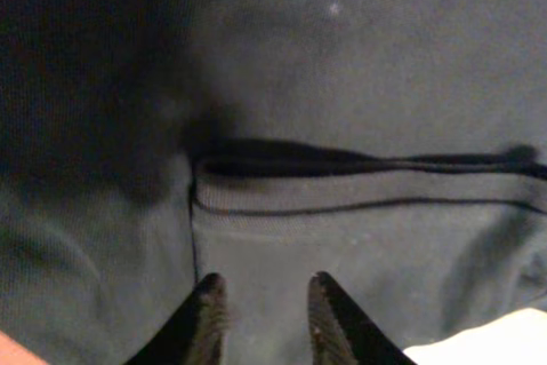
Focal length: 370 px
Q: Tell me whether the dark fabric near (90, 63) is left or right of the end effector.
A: left
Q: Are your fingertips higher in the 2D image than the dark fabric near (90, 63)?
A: No.
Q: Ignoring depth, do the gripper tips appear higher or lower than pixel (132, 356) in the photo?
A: The gripper tips are higher in the photo.
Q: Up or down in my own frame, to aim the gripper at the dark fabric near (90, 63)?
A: It's up.
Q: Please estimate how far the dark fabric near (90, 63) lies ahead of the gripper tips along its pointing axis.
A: Still 43mm.
